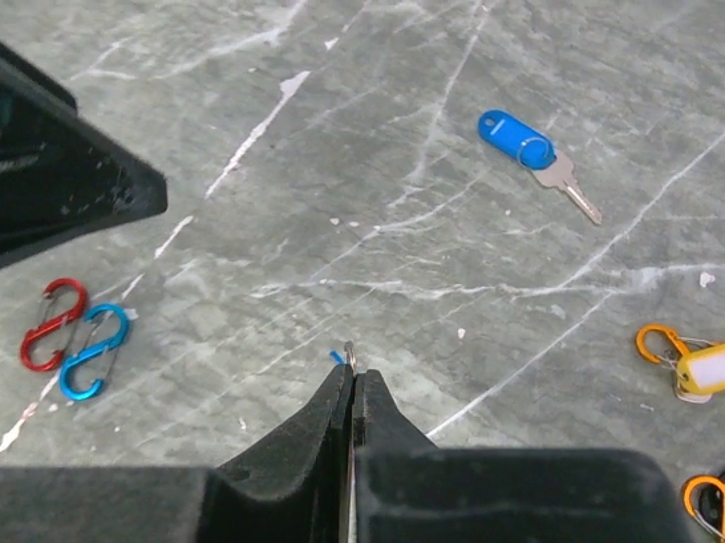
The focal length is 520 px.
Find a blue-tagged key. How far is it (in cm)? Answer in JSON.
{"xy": [510, 136], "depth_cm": 30.0}
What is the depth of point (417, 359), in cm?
27.5
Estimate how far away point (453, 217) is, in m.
0.294
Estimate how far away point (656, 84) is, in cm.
31.6
